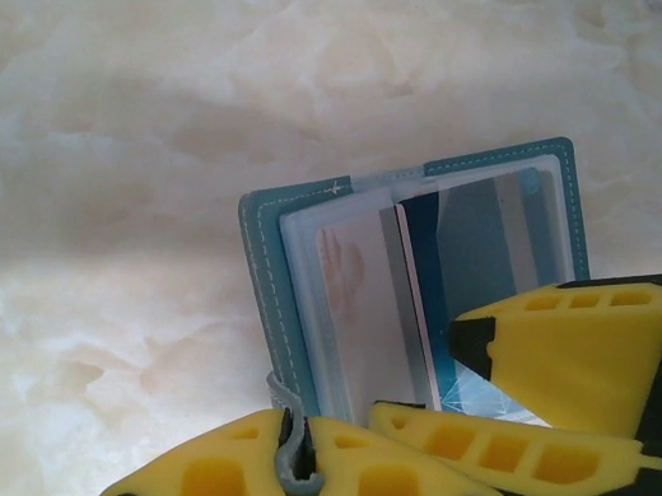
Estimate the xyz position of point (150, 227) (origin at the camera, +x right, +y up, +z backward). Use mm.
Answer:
(-59, 7, -160)

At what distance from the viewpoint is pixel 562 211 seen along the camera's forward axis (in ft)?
0.628

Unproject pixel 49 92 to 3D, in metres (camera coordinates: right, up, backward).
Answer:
(-0.087, 0.048, -0.150)

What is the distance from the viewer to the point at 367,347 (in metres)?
0.142

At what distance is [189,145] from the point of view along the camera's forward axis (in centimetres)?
16.2

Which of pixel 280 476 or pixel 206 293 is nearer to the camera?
pixel 280 476

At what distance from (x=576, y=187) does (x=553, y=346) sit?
75 mm

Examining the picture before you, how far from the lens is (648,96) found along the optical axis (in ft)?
0.697

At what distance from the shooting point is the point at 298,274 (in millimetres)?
124

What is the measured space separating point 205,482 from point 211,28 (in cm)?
14.3

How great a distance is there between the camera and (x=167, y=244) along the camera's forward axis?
0.531 ft

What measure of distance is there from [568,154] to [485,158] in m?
0.035

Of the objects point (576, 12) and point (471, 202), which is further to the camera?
point (576, 12)

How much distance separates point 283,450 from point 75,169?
0.396ft

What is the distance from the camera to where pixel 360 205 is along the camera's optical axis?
0.486 feet

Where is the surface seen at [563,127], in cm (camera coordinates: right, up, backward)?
(9.0, 4.7, -20.2)

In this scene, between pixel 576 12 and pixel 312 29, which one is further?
pixel 576 12

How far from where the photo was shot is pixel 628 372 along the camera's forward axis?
0.140 meters

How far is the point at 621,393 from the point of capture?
0.469ft

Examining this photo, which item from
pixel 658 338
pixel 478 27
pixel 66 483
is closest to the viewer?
pixel 658 338

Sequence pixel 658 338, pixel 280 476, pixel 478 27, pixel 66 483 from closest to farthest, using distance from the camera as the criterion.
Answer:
pixel 280 476
pixel 658 338
pixel 66 483
pixel 478 27

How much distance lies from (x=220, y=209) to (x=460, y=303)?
0.088 meters

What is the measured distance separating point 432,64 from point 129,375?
0.152 m
